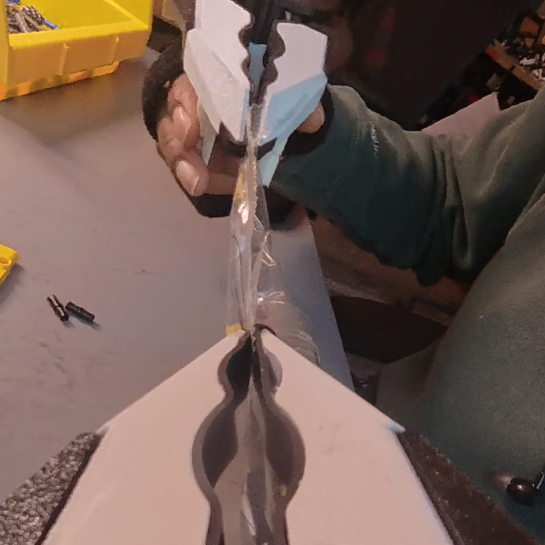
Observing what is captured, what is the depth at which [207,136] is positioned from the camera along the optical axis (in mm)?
245

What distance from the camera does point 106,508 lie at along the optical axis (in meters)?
0.073

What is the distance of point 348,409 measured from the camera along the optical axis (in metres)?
0.100

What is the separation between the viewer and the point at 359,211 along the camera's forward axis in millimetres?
455
